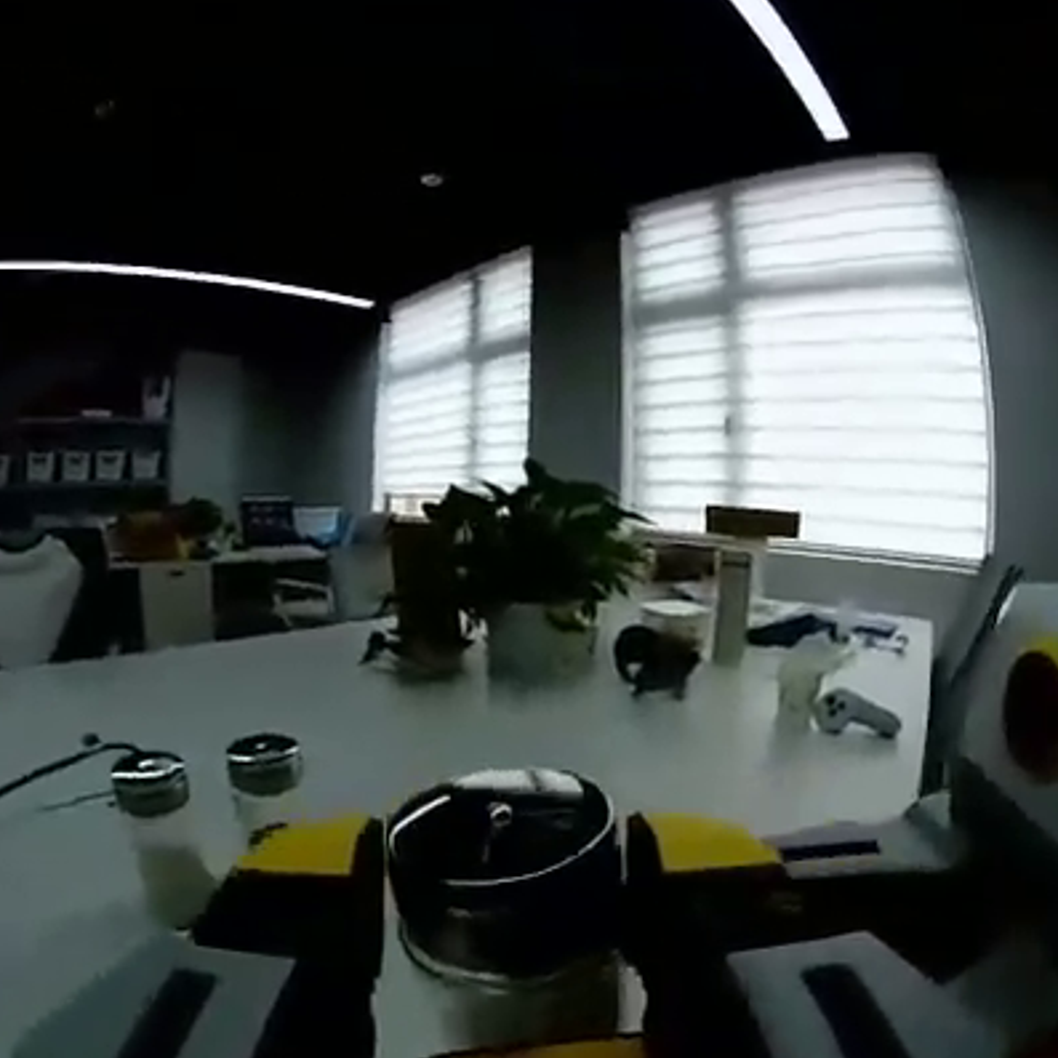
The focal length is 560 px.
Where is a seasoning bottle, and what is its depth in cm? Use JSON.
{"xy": [153, 792], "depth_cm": 27.7}
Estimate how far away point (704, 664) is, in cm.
102.3
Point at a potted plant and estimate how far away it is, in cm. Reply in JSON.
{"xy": [542, 550], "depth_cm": 92.5}
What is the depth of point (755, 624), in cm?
131.8
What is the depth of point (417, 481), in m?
3.963
